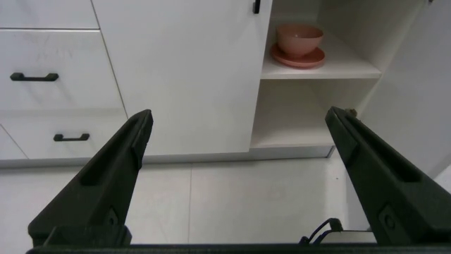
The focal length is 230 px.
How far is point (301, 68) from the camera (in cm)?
69.2
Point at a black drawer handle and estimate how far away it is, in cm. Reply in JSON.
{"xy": [17, 77], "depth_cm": 56.9}
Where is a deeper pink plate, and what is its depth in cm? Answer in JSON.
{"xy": [312, 60], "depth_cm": 69.9}
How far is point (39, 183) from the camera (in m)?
0.82
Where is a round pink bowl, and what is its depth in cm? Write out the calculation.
Location: (298, 42)
Opposite edges: (277, 40), (320, 40)
Size in the image = 320 - 277 = 43 px
Real size ≈ 12.4 cm
Depth = focal length * real size / size in the image = 230 * 12.4 / 43 = 66.3 cm
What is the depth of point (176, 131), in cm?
74.0
